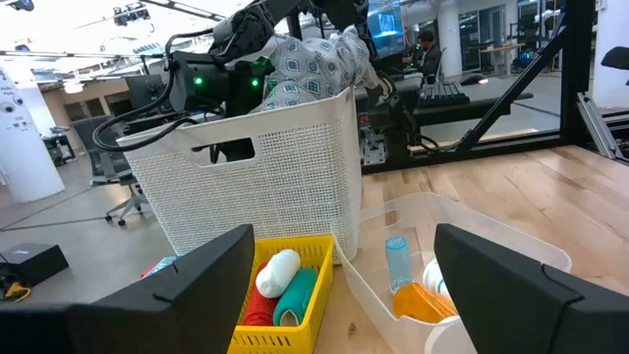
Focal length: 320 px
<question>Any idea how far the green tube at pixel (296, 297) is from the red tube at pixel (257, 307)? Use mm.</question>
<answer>My estimate is 45 mm.</answer>
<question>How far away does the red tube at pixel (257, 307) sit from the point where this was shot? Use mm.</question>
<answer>Estimated at 325 mm.</answer>
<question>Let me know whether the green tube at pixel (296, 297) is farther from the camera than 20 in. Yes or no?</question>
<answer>no</answer>
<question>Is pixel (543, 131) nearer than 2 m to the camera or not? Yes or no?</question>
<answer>yes</answer>
